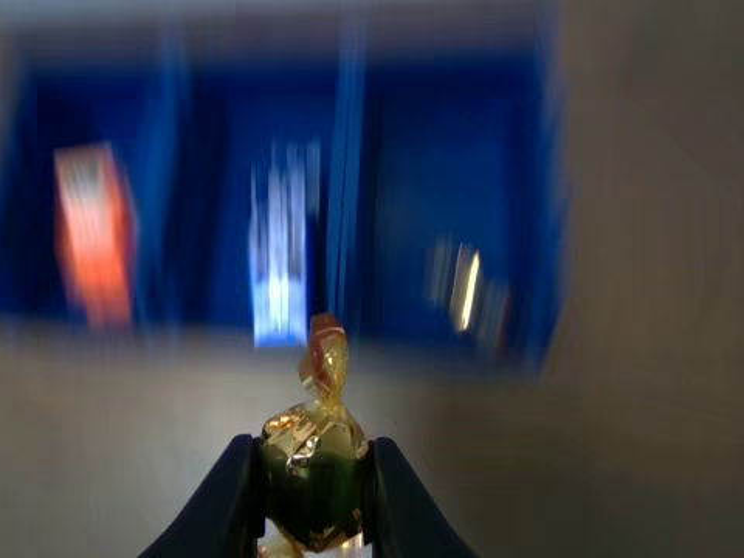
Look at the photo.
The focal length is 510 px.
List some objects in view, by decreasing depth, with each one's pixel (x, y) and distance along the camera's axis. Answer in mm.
1. orange and white package: [95, 230]; 282 mm
2. white and blue package: [285, 191]; 272 mm

